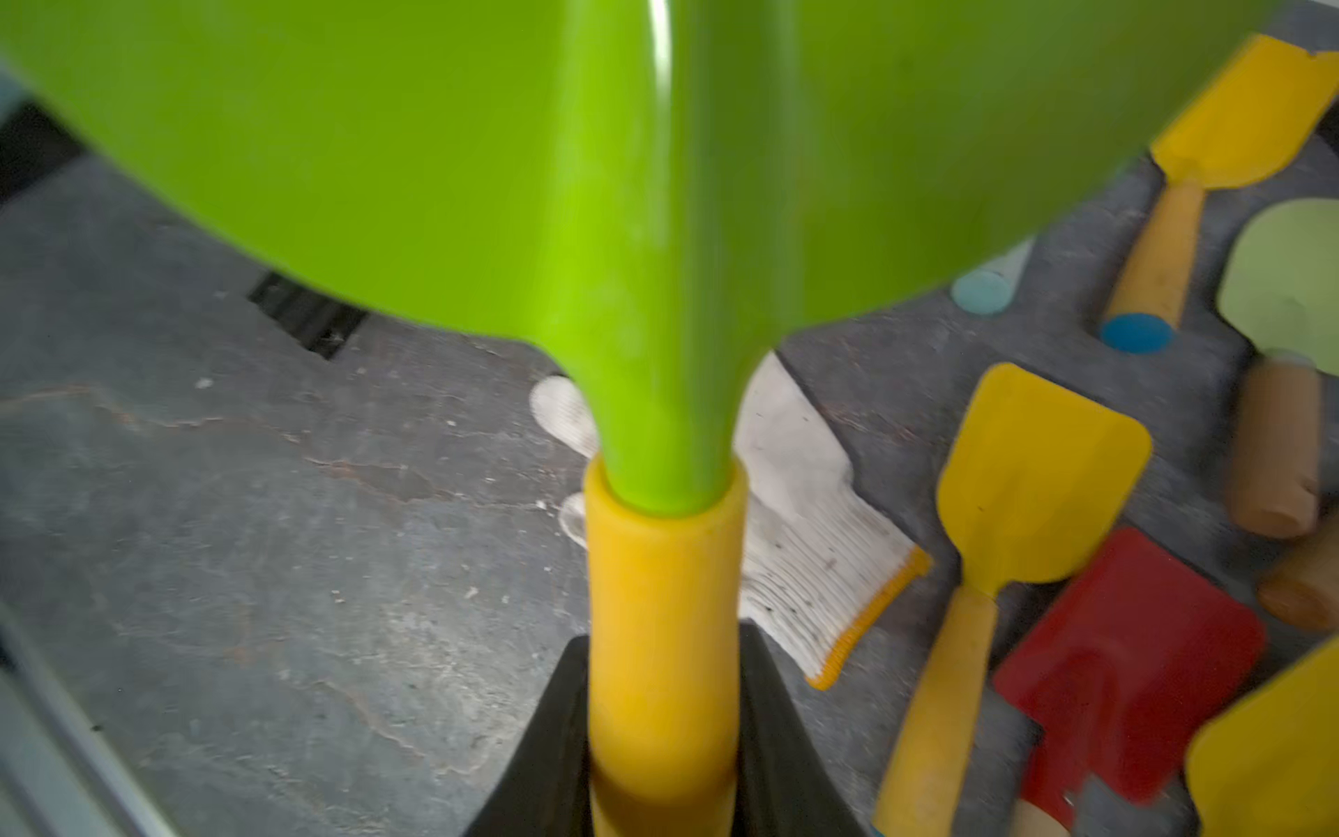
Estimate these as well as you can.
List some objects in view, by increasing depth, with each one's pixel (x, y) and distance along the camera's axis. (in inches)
- red shovel: [1141, 649]; 8.3 in
- white glove: [821, 563]; 8.9 in
- yellow spatula: [1037, 472]; 9.0 in
- black plastic part: [321, 323]; 11.1 in

